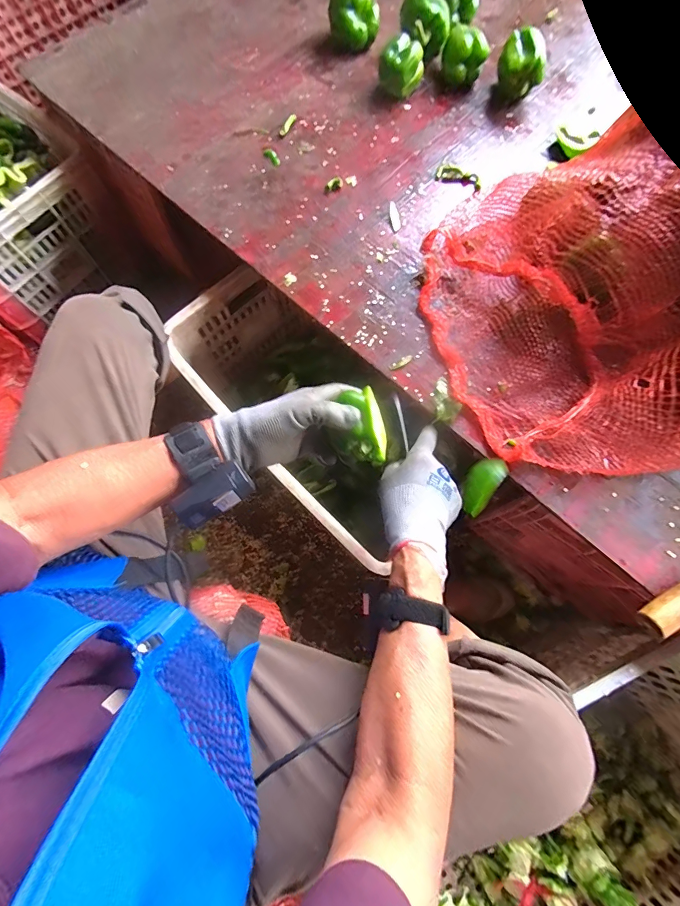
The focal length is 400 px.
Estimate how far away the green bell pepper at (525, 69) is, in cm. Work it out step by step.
Endpoints: (523, 26), (521, 99)
Real size ≈ 11.7 cm
Size in pixels = √((523 - 521)² + (99 - 26)²) = 73 px
Distance = focal length × real size / size in pixels = 400 × 11.7 / 73 = 64.1 cm
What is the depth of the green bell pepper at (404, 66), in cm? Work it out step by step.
Endpoints: (401, 32), (401, 100)
Real size ≈ 11.1 cm
Size in pixels = 100 - 32 = 68 px
Distance = focal length × real size / size in pixels = 400 × 11.1 / 68 = 65.3 cm
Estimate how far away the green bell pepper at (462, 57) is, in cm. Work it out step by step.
Endpoints: (461, 23), (461, 90)
Real size ≈ 11.1 cm
Size in pixels = 90 - 23 = 67 px
Distance = focal length × real size / size in pixels = 400 × 11.1 / 67 = 66.3 cm
